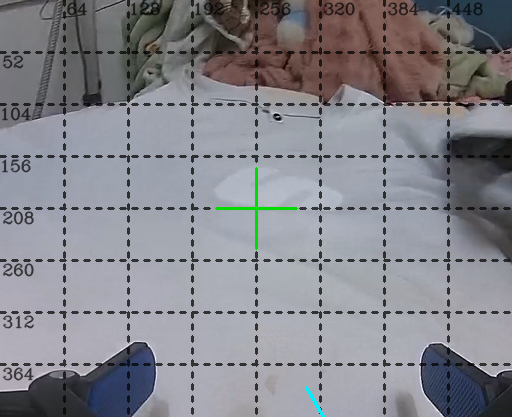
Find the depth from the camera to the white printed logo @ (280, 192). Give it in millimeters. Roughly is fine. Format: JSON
{"estimate_mm": 363}

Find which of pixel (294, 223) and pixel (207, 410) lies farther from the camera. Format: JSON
{"estimate": "pixel (294, 223)"}

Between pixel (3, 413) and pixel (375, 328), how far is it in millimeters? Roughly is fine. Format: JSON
{"estimate_mm": 197}

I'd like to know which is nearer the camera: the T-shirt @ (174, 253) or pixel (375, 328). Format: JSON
{"estimate": "pixel (375, 328)"}

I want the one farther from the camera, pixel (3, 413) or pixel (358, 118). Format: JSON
{"estimate": "pixel (358, 118)"}

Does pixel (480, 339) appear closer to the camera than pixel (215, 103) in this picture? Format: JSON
{"estimate": true}

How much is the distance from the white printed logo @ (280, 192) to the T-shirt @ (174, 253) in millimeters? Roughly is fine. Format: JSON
{"estimate_mm": 106}

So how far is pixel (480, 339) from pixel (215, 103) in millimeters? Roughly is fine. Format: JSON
{"estimate_mm": 385}

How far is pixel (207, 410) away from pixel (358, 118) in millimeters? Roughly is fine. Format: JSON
{"estimate_mm": 402}

